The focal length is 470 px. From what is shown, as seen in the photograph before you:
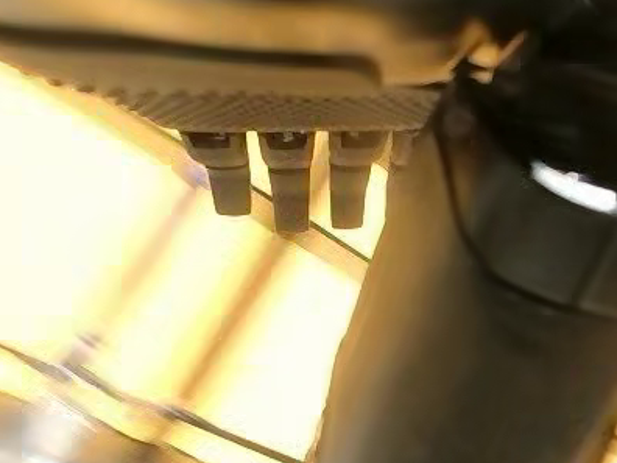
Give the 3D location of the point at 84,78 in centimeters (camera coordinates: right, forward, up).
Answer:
(-3.0, 6.8, 2.0)

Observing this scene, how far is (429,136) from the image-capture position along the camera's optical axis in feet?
0.197

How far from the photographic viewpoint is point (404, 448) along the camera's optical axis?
67 mm

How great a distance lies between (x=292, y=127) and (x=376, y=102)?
0.82 inches

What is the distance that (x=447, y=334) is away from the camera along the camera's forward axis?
0.192 feet

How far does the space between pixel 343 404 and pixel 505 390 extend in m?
0.027

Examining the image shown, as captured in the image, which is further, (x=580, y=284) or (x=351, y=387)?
(x=351, y=387)

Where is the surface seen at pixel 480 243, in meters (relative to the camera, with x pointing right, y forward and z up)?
(0.020, 0.053, -0.002)

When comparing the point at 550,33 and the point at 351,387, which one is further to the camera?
the point at 351,387

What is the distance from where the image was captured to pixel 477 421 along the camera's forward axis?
61 mm

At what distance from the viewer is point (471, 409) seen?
0.060 meters

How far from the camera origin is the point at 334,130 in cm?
8.8

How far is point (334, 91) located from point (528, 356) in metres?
0.043

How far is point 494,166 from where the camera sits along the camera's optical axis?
0.051 m

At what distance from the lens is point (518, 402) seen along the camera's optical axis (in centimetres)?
5.8

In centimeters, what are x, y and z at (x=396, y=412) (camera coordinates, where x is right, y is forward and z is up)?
(1.3, 6.6, -2.6)

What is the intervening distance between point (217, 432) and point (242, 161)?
430 millimetres

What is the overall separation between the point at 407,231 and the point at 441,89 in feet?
0.061

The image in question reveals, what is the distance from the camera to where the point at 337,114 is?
7.9 centimetres
